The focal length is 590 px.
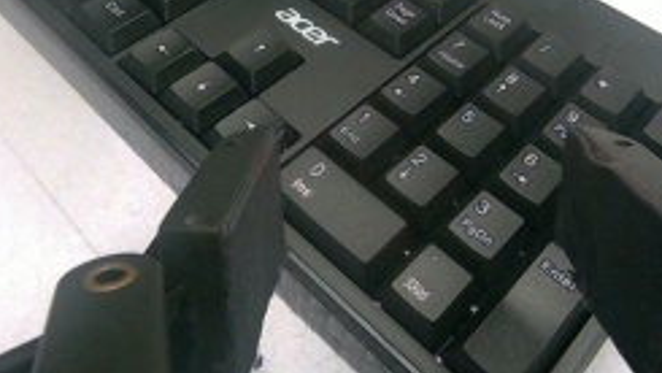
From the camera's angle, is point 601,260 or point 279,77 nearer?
point 601,260

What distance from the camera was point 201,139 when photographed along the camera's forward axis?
0.498ft

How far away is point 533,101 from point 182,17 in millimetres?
105

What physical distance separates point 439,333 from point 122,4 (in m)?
0.130

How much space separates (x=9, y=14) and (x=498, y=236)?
0.173 metres

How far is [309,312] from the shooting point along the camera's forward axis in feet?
0.457

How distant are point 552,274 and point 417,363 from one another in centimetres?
3.5

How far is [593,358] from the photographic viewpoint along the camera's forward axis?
0.121 m

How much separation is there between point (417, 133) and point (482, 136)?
0.054 feet

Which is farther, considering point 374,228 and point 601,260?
point 374,228

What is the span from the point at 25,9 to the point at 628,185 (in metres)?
0.182

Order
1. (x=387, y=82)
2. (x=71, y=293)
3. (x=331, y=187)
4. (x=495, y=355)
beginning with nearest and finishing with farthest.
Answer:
(x=71, y=293)
(x=495, y=355)
(x=331, y=187)
(x=387, y=82)

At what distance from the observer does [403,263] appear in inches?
5.16

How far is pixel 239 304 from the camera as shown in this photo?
0.251ft

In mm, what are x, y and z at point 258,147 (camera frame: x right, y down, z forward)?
(-11, -6, 92)

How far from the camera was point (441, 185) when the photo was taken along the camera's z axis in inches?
5.42

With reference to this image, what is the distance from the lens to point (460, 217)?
0.133m

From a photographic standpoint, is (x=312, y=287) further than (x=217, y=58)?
No

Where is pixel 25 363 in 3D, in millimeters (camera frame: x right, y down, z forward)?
(-33, 19, 67)

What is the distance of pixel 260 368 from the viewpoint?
0.136 m

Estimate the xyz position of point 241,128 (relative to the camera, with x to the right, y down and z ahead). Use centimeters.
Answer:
(-2.2, -1.5, 15.0)

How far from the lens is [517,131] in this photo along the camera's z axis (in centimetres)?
14.9

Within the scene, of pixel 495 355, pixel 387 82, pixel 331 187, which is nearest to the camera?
pixel 495 355
